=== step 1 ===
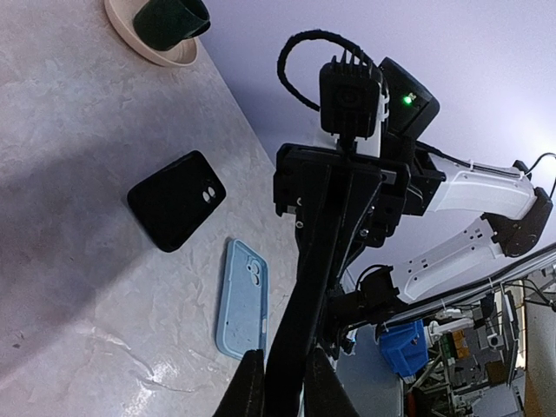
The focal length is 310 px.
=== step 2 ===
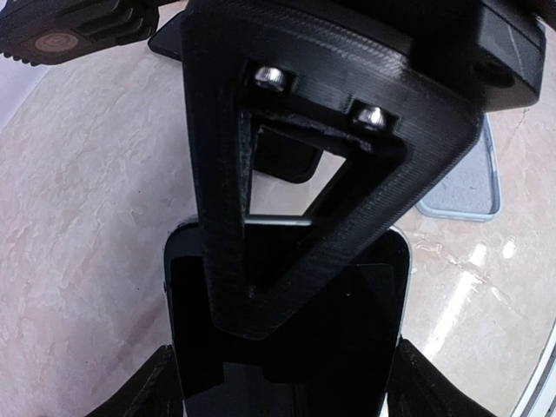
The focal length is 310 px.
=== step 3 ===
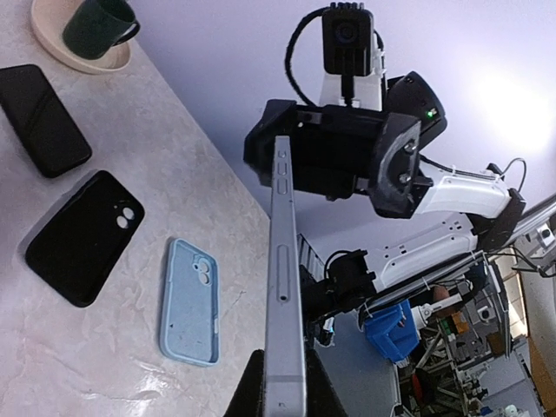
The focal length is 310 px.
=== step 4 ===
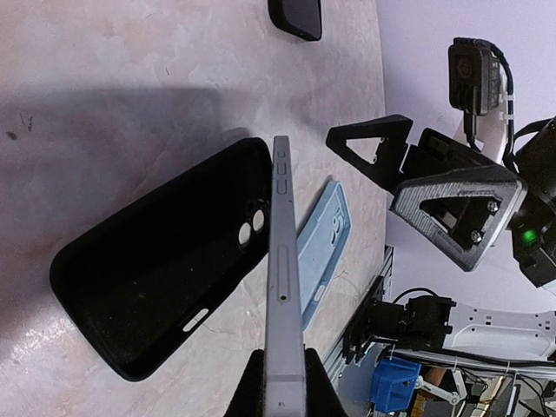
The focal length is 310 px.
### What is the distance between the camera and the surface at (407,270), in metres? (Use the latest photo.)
0.667

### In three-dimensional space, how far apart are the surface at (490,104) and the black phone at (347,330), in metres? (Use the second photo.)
0.072

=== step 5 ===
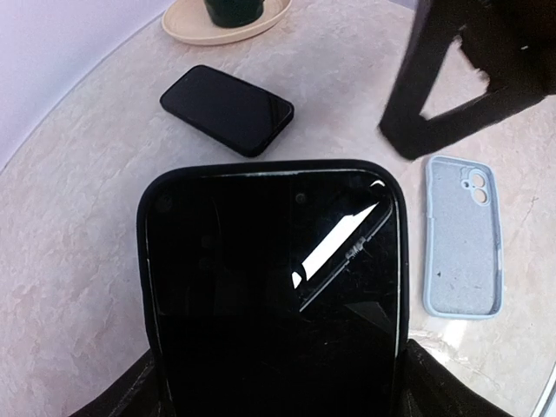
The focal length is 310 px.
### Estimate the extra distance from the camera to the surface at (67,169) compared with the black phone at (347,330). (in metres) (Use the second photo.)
0.194

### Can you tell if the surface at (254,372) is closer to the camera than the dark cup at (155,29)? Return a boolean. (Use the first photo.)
True

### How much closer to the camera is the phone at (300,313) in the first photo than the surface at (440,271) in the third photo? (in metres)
0.612

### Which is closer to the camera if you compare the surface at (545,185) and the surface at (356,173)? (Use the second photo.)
surface at (356,173)

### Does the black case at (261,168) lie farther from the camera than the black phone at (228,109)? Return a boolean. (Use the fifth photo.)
False

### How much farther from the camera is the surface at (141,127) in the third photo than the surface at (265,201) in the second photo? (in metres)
0.183

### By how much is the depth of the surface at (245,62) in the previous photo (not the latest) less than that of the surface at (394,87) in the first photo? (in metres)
0.054

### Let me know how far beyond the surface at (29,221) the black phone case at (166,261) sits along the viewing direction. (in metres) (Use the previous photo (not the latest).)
0.054

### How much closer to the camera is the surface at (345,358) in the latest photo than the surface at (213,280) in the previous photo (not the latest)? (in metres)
0.097

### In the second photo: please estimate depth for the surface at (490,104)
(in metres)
0.049

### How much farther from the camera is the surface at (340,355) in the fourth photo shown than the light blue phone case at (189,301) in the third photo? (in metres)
0.092

